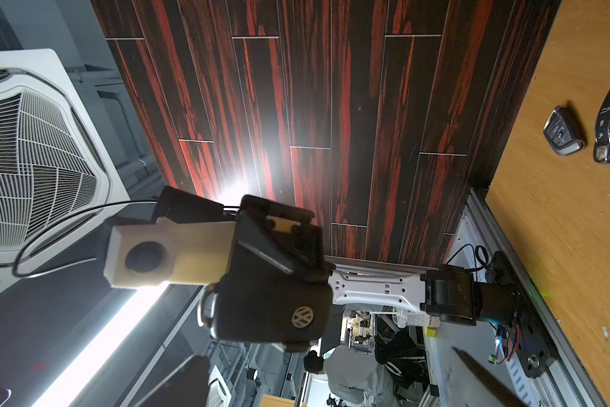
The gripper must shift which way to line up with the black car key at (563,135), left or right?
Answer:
right
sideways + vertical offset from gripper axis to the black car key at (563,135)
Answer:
324 mm to the right, 35 mm up
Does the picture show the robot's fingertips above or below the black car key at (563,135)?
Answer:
below
